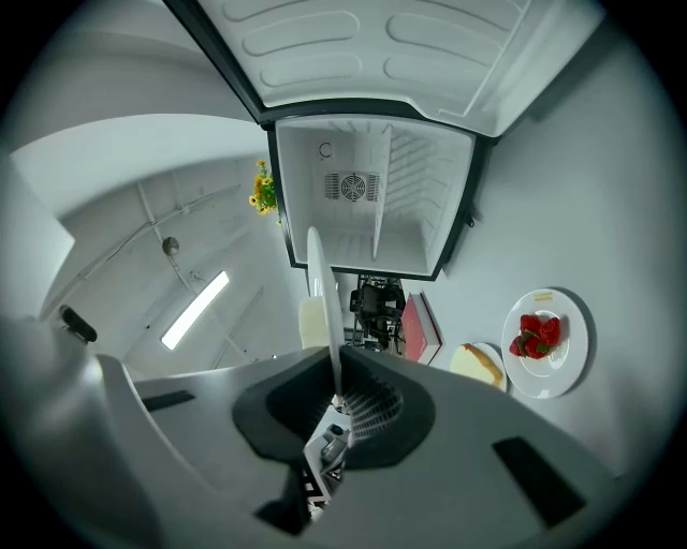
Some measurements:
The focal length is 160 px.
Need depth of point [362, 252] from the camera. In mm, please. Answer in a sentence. Point [362, 252] has a depth from the camera of 527 mm.
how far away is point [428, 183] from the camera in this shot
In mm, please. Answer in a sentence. The camera sees point [428, 183] at a depth of 460 mm.
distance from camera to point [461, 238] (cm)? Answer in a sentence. In camera coordinates, point [461, 238] has a depth of 38.4 cm.
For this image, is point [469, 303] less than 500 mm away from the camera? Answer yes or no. Yes.
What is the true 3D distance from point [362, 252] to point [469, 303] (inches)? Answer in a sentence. A string stretched from point [362, 252] to point [469, 303] would measure 13.5 in.
